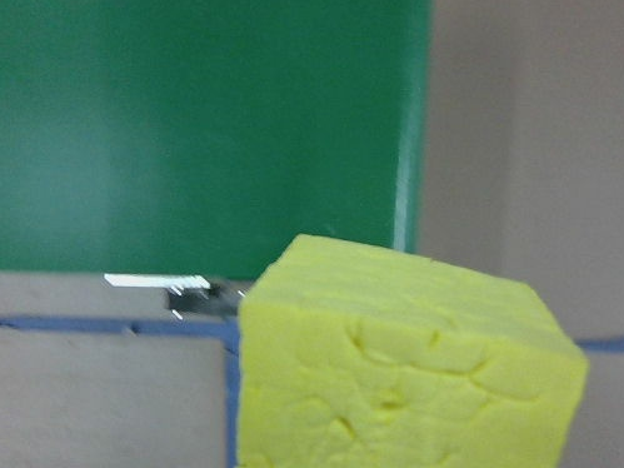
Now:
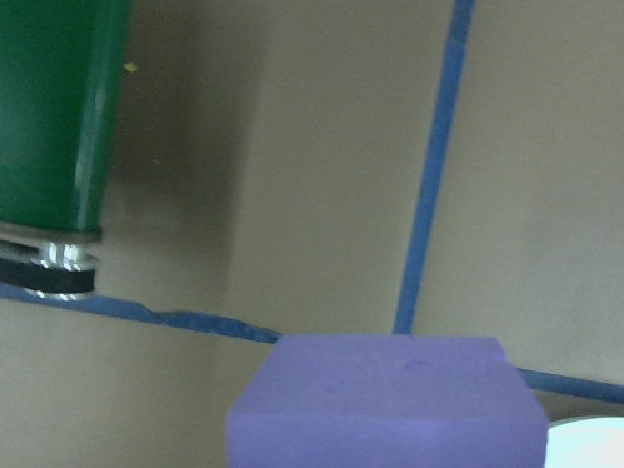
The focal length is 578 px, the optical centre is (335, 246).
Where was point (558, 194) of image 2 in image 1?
out of view
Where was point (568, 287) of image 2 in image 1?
out of view
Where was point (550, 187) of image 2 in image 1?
out of view
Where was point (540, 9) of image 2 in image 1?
out of view
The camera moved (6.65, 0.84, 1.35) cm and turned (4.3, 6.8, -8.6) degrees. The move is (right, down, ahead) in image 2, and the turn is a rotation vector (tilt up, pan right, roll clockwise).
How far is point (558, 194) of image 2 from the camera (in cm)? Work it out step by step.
In image 1: out of view, so can't triangulate
Depth by eye: about 29.7 cm
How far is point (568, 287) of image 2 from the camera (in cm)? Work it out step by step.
In image 1: out of view, so can't triangulate
Depth by eye: about 30.1 cm
